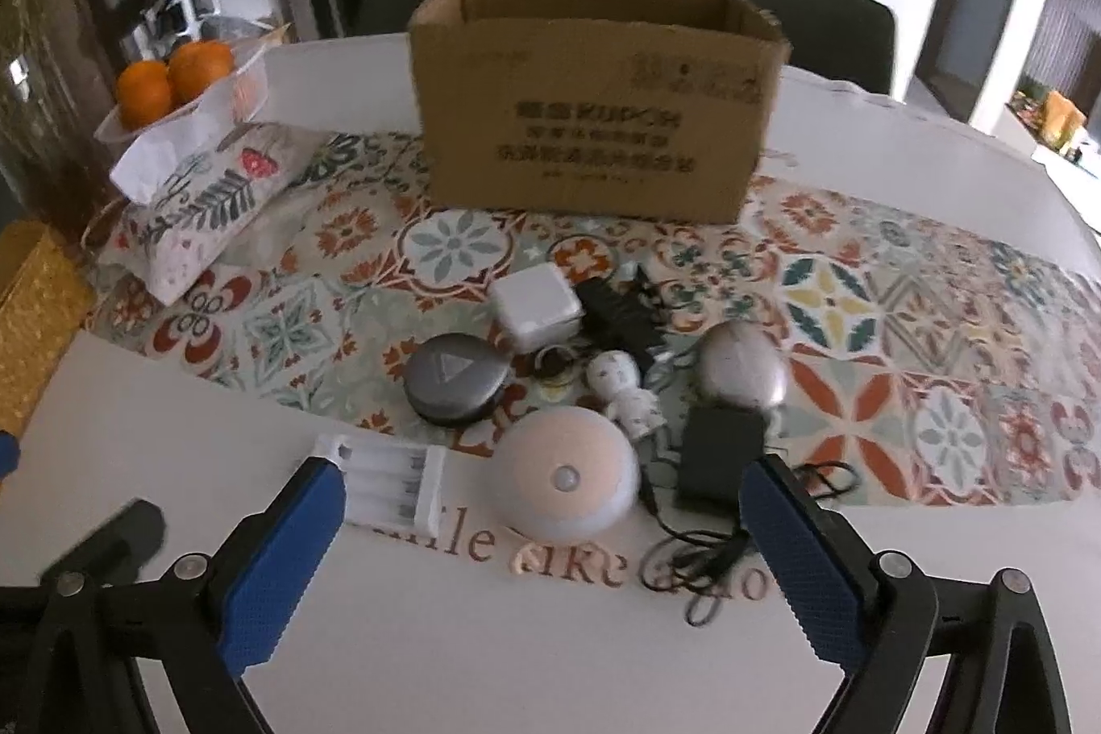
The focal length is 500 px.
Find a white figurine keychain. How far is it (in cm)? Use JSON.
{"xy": [612, 371], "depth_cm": 25.6}
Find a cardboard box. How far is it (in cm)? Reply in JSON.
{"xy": [562, 91], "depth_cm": 28.5}
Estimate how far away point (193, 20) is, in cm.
124.4
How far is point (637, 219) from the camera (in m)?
0.368
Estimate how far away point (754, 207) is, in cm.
37.6
